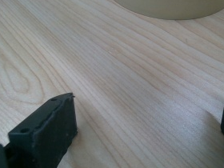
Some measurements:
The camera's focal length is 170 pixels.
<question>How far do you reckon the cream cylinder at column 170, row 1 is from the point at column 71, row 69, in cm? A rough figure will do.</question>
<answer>About 9 centimetres.</answer>
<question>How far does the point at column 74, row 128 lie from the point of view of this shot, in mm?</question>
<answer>About 95 millimetres.</answer>
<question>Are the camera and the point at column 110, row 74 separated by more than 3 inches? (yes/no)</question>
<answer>Yes.</answer>
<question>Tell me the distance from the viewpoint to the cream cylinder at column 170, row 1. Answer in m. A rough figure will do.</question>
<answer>About 0.13 metres.</answer>
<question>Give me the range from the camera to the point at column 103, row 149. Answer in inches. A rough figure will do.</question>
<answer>About 4 inches.</answer>
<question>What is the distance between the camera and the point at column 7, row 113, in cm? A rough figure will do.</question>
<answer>About 11 centimetres.</answer>
